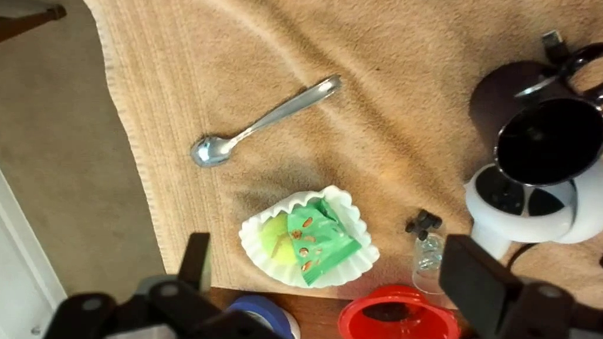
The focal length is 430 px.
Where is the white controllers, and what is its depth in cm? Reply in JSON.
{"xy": [519, 227], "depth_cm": 39.0}
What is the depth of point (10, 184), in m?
1.806
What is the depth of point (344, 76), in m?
0.445
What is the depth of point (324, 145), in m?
0.491
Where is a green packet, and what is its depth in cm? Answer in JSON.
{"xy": [328, 247], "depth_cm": 50.6}
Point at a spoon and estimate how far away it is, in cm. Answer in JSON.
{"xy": [278, 113], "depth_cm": 48.2}
